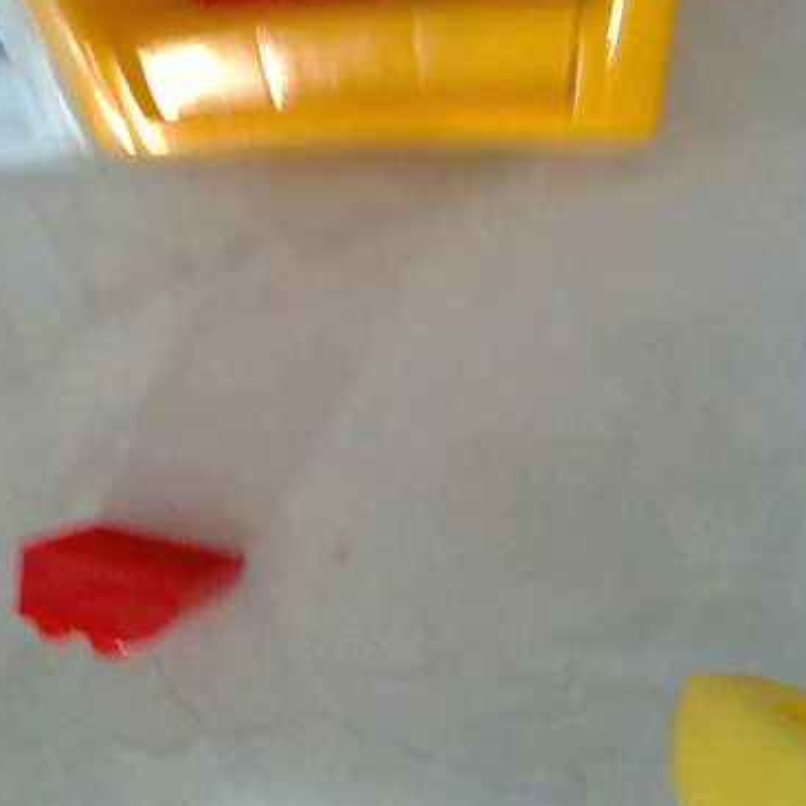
Horizontally, the yellow-orange bin located at column 477, row 64 is offset from the gripper to the right.
The forward offset of the yellow-orange bin located at column 477, row 64 from the gripper's fingertips along the tool axis is 10.2 centimeters.
From the wrist cam's viewpoint, getting the tool on the yellow-orange bin located at column 477, row 64 means going up.
